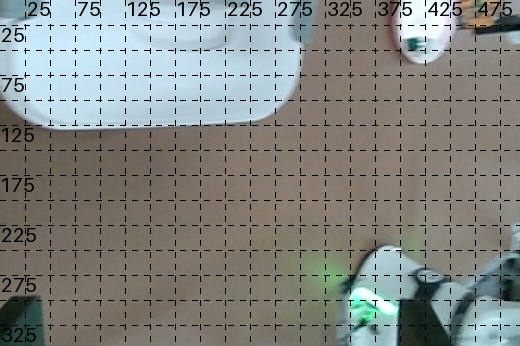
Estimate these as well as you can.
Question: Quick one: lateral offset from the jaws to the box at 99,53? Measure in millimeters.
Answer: 119 mm to the left to line up with the box at 99,53.

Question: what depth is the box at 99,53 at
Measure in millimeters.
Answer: 491 mm or so.

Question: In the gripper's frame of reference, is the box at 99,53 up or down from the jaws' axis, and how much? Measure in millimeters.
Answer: You need 76 mm up.

